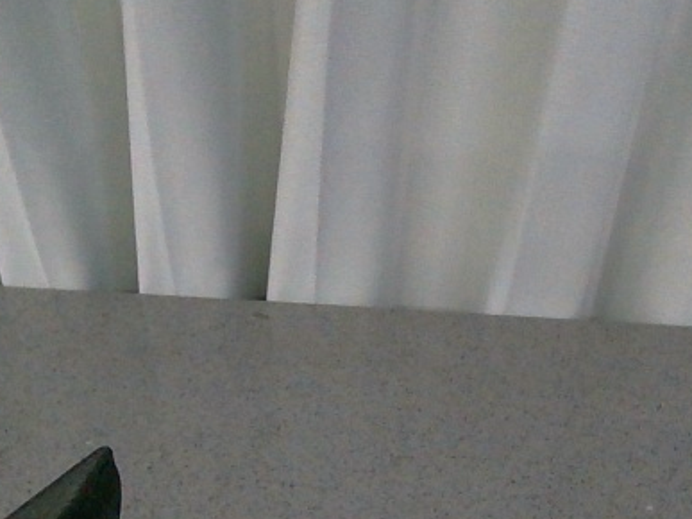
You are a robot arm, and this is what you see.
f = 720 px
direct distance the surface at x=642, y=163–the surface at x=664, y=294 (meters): 0.126
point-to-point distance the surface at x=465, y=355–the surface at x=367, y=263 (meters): 0.124
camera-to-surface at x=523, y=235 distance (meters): 0.617
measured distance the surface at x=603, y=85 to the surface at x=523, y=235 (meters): 0.136
